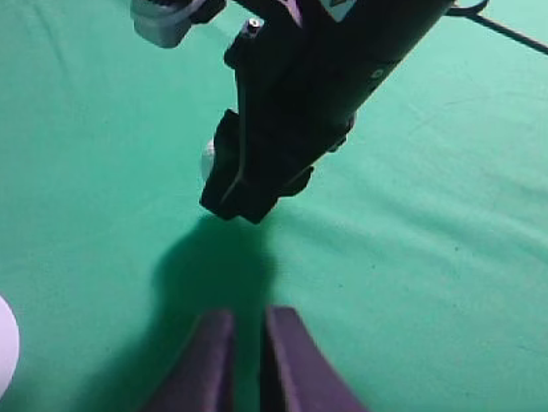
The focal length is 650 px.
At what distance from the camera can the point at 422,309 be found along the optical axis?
1.223ft

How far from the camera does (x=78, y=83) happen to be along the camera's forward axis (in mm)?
520

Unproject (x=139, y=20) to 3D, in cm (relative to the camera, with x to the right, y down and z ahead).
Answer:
(-5.5, -7.7, 26.6)

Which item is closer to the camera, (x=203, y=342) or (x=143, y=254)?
(x=203, y=342)

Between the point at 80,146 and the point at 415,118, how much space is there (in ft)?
0.809

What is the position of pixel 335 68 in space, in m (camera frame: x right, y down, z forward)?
(0.025, -0.056, 0.267)

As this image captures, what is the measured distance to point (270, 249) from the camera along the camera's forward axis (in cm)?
40.2

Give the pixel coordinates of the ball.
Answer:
(210, 162)

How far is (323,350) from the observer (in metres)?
0.355

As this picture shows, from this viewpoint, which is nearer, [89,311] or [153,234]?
[89,311]

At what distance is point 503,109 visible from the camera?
490 mm

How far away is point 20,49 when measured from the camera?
21.77 inches

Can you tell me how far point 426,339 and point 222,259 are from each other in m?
0.125

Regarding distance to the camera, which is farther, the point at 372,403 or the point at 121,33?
the point at 121,33

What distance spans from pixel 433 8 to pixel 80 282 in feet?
0.839

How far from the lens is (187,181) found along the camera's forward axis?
0.443m

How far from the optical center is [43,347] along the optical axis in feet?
1.170
